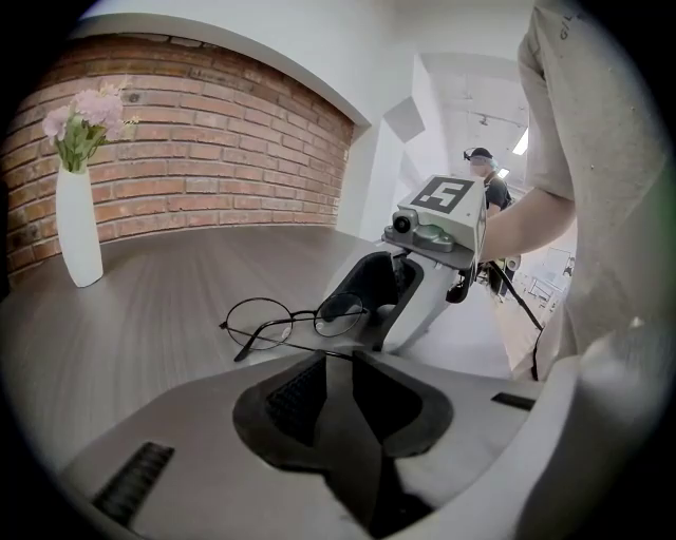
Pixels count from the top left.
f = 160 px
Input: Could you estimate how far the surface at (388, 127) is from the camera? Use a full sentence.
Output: Along the camera's viewing axis, the surface at (388, 127) is 80.1 cm out.
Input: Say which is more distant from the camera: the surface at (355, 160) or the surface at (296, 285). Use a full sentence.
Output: Of the surface at (355, 160) and the surface at (296, 285), the more distant from the viewpoint is the surface at (355, 160).
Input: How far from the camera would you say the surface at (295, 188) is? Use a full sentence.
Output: Relative to the camera, the surface at (295, 188) sits at a depth of 75.0 cm.
